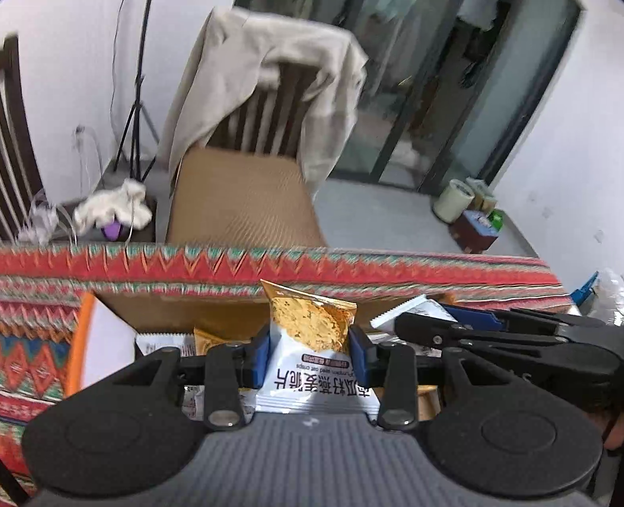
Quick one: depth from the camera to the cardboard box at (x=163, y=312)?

roughly 0.201 m

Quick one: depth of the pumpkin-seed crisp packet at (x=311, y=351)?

roughly 0.133 m

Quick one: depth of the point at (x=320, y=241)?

roughly 0.760 m

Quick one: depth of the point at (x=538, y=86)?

roughly 1.547 m

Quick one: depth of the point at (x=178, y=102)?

roughly 0.735 m

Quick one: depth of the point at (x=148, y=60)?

roughly 0.964 m

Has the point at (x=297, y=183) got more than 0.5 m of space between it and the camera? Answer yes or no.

yes

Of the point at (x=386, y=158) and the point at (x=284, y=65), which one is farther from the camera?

the point at (x=386, y=158)

